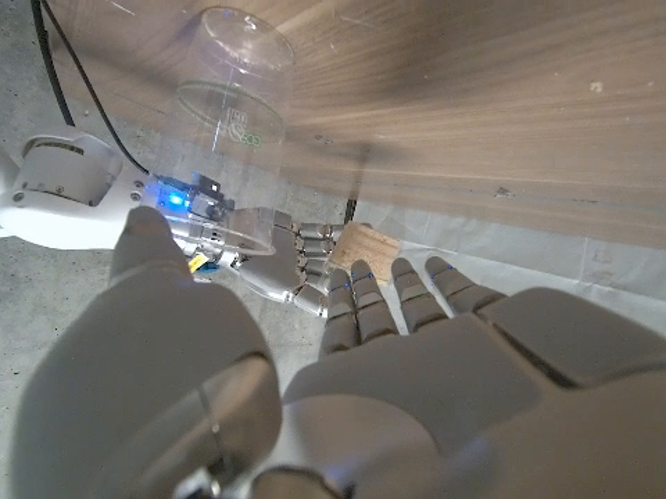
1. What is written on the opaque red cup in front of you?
The cup is clear, not opaque red.
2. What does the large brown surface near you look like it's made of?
Wood
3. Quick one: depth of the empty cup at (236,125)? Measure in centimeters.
18.8 cm
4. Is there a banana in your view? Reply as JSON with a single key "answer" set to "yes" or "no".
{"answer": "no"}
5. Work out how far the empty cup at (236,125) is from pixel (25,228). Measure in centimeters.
19.6 cm
